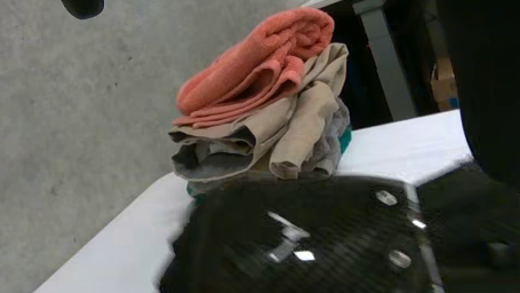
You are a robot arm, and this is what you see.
[request] Estimate the camera's range to the orange towel. A rough figure will do.
[reply] 54 centimetres
